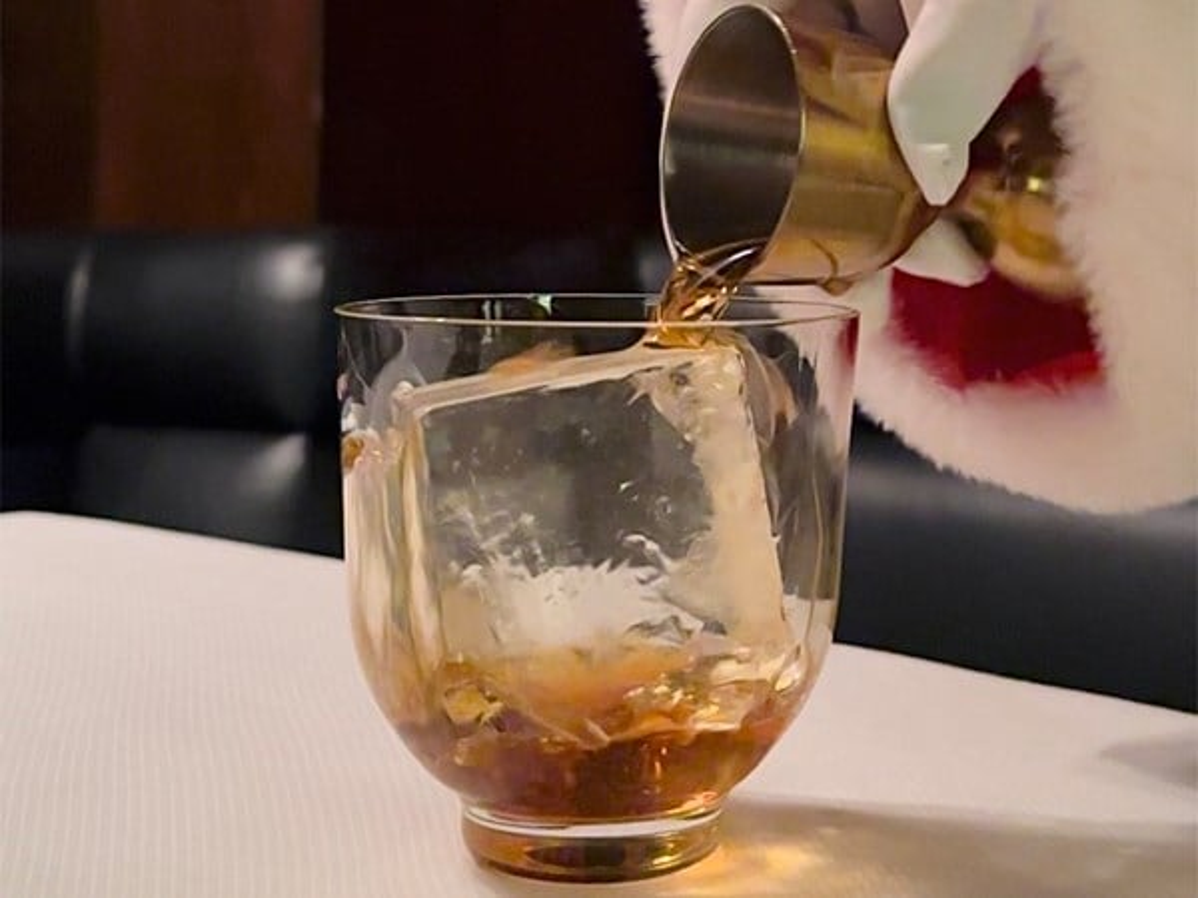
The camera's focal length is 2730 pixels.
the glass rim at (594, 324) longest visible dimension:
3.5 inches
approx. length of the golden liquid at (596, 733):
2.5 inches
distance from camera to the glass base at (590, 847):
17.9 inches
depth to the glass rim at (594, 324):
17.3 inches
